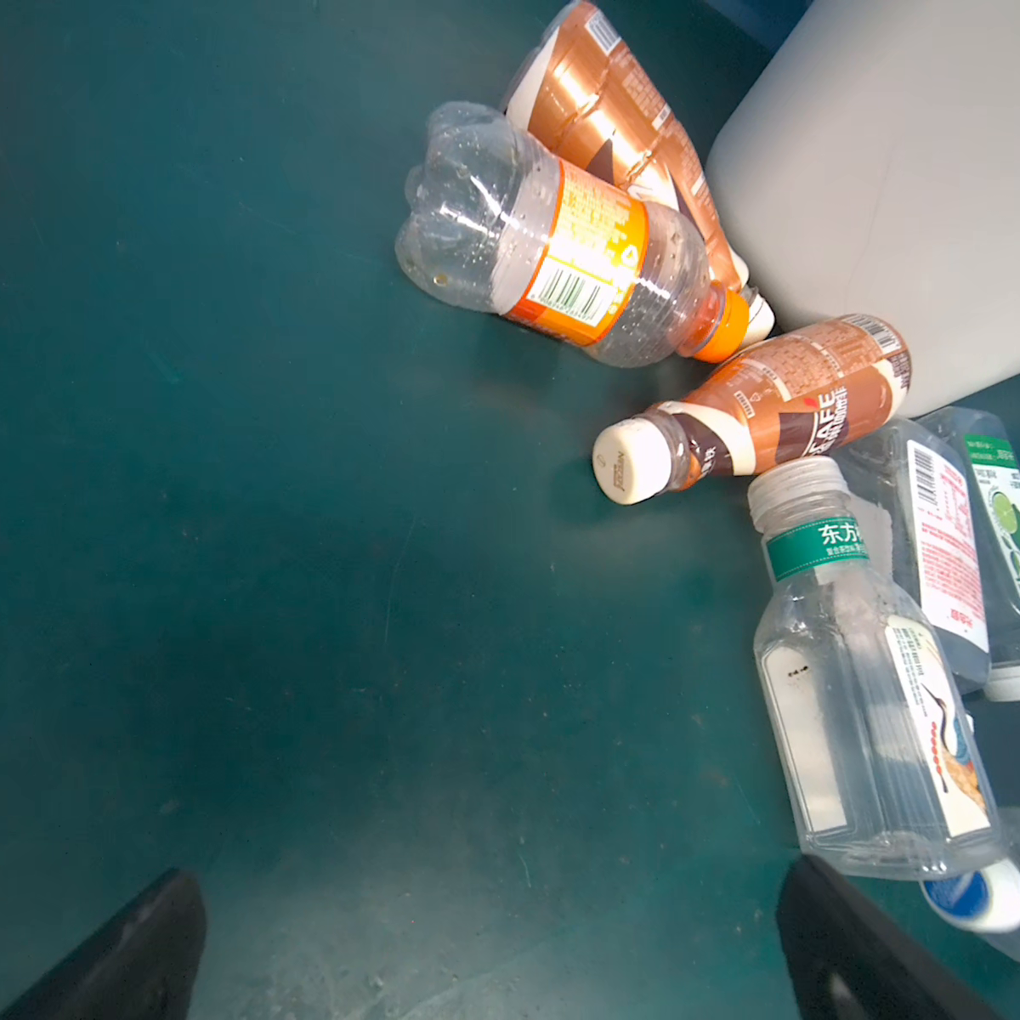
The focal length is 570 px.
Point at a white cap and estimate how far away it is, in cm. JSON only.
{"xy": [630, 448], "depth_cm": 22.8}
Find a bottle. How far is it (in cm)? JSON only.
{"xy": [523, 239], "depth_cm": 20.1}
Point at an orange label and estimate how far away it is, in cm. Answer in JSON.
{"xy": [579, 291], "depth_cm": 21.7}
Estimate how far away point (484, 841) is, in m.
0.192
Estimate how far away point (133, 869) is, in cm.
15.3
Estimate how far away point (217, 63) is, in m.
0.230
